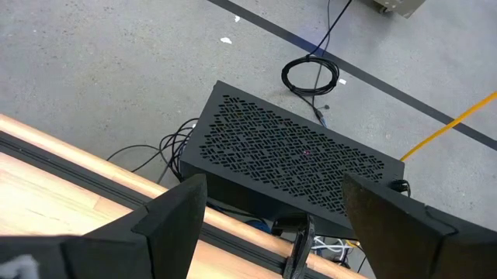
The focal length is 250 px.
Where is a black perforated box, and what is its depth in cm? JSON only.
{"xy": [287, 156], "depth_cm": 66.7}
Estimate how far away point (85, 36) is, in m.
1.25
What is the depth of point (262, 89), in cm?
139.0
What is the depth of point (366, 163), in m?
0.71
